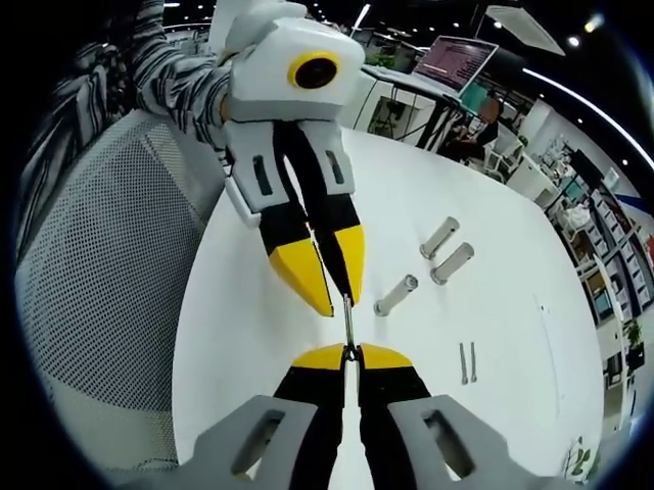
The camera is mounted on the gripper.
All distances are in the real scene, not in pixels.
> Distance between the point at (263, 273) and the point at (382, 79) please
50.1 centimetres
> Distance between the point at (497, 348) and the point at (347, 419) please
22.1 centimetres
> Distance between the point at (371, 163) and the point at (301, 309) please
31.3 centimetres
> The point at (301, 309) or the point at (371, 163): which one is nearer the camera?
the point at (301, 309)
